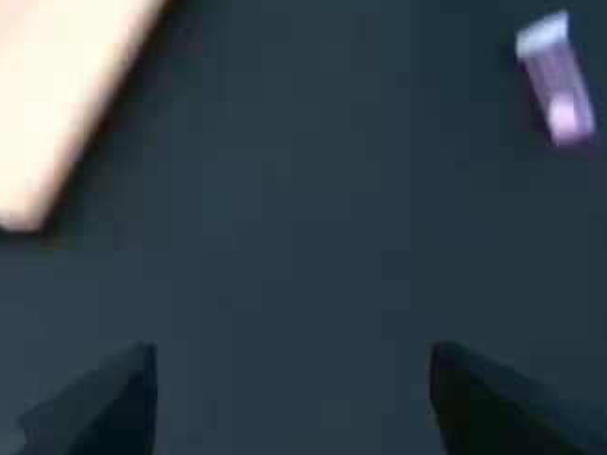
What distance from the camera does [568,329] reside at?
1.213 feet

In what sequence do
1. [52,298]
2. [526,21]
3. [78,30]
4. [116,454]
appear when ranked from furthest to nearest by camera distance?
[526,21], [52,298], [78,30], [116,454]

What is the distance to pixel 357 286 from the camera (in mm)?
352

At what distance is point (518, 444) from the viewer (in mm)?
79

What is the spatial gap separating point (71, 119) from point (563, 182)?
278 mm

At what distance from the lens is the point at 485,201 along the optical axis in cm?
36.2

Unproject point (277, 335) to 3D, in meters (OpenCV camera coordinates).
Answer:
(-0.016, 0.062, 0.345)

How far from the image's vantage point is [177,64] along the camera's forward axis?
337 mm

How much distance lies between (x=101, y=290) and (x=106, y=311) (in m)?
0.012

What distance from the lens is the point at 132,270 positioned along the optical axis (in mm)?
333

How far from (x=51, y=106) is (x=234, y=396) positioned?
0.611 feet

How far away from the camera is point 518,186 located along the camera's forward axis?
36.5cm

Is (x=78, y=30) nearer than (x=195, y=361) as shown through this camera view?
Yes

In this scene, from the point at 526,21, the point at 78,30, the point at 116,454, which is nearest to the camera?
the point at 116,454

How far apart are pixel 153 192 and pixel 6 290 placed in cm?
10.0

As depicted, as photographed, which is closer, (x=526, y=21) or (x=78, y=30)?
(x=78, y=30)

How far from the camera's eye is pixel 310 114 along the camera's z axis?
348mm

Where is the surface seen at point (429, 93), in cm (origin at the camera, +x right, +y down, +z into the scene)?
(7.0, -7.6, 35.8)

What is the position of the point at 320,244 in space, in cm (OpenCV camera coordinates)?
(0.8, 1.0, 34.9)

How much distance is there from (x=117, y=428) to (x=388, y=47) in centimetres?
31.3

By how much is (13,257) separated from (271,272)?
14.7cm

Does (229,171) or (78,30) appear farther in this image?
(229,171)

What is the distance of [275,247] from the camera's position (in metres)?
0.345
